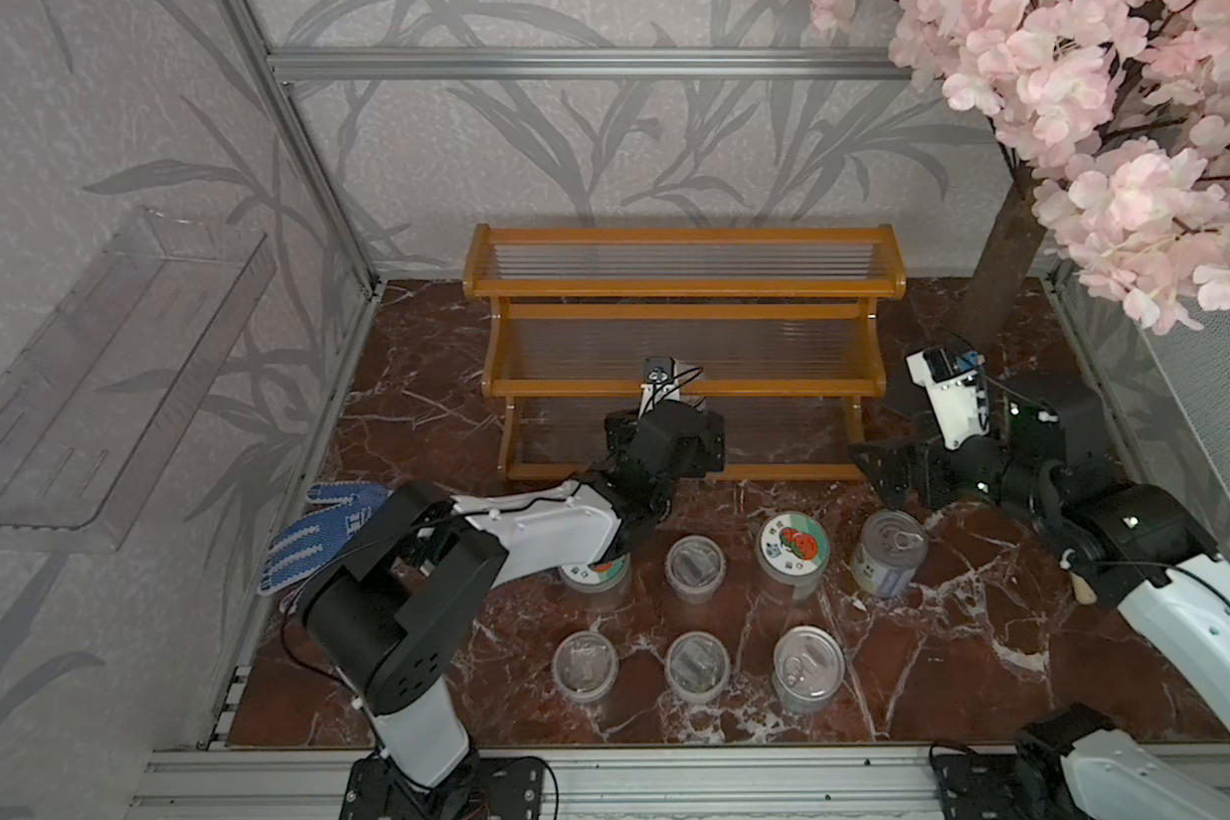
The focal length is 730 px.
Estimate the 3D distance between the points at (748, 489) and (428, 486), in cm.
54.3
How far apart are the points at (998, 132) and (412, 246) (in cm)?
95.2
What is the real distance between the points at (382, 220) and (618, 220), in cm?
38.0
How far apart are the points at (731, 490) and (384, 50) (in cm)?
73.8
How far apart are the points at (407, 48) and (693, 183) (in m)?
0.442
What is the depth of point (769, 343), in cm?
116.2
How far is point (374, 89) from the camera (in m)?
1.009
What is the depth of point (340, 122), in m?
1.043
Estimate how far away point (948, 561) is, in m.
0.922
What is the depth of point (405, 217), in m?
1.180
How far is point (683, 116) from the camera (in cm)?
105.1
